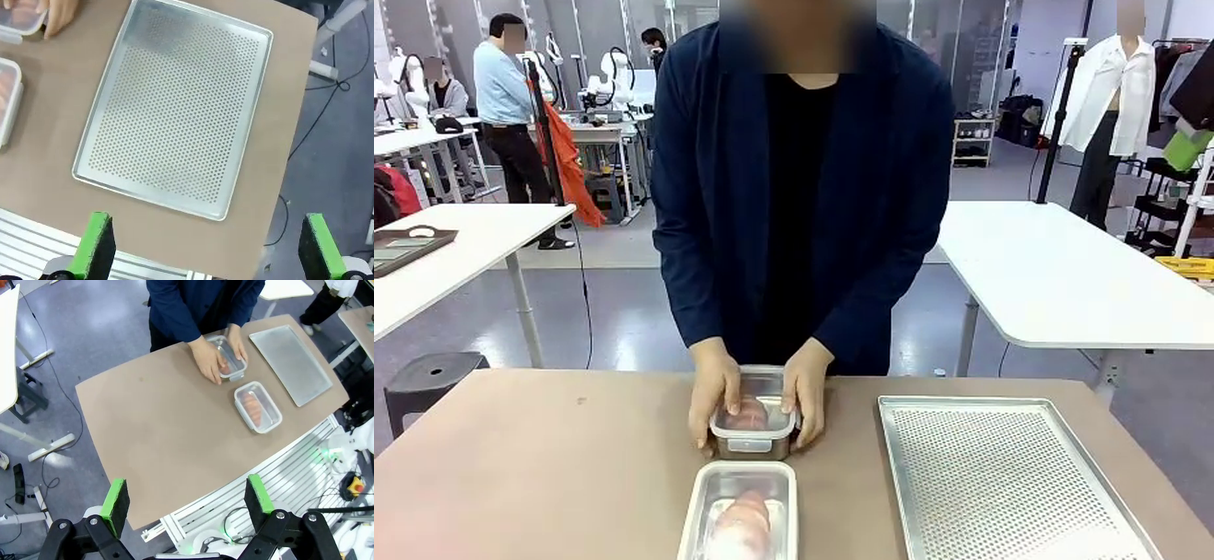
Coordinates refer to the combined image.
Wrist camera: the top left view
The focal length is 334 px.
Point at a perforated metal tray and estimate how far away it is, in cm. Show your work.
Position in the image: (173, 100)
Edges: (146, 200), (204, 8)
Size in the image = sqrt((204 - 146)**2 + (200 - 8)**2) = 201 px
Physical size ~ 40.8 cm
Depth = focal length * physical size / size in the image = 334 * 40.8 / 201 = 67.8 cm
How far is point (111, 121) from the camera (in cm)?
62.6
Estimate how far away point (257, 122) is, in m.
0.664
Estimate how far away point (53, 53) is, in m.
0.627
